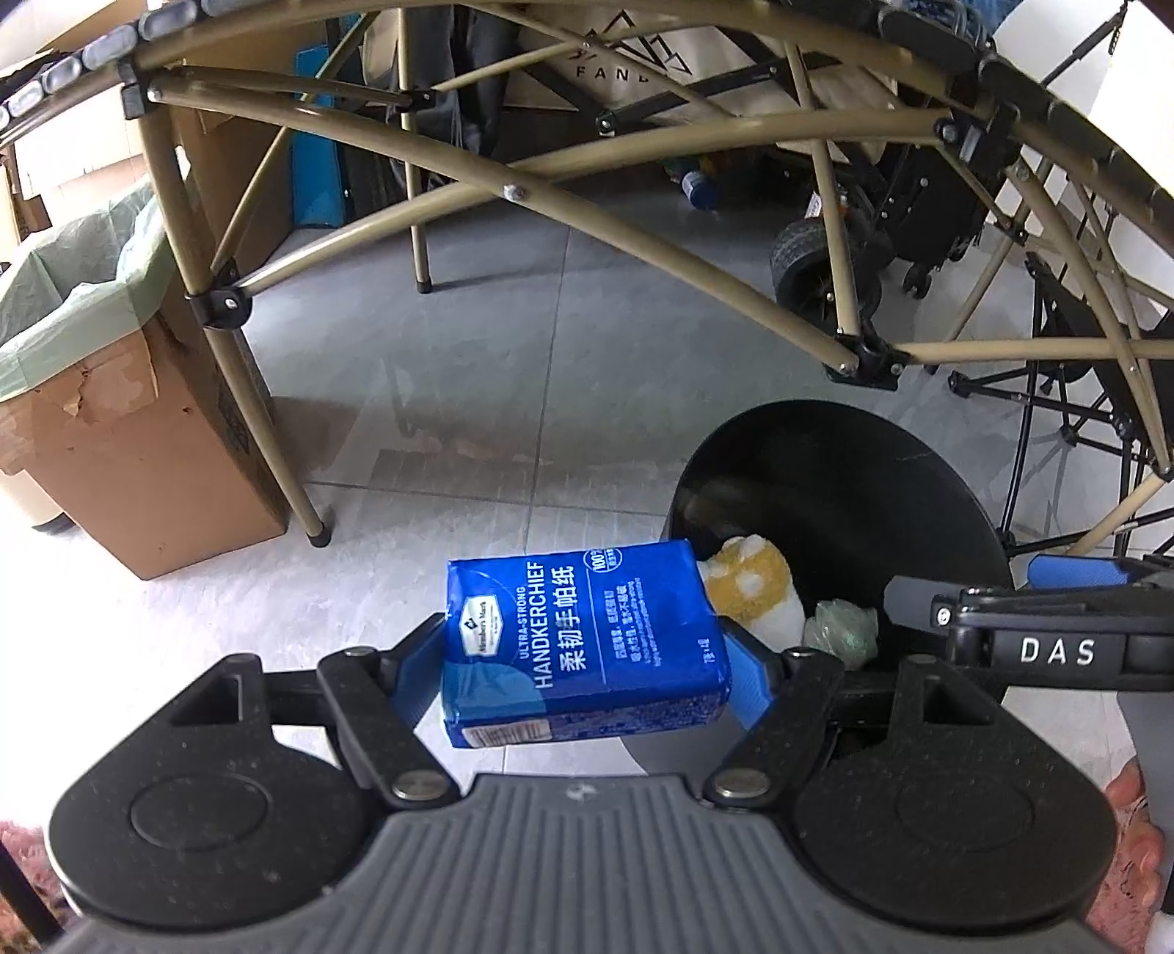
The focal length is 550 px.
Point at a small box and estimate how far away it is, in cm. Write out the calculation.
Pixel: (560, 647)
Endpoints: (445, 657), (720, 631)
Apparent size = √((720 − 445)² + (657 − 631)²) = 276 px
Physical size ≈ 6.8 cm
Distance from the camera = focal length × physical size ÷ apparent size = 550 × 6.8 ÷ 276 = 13.6 cm
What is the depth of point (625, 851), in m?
0.05
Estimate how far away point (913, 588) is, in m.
0.17
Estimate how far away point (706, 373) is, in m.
0.70
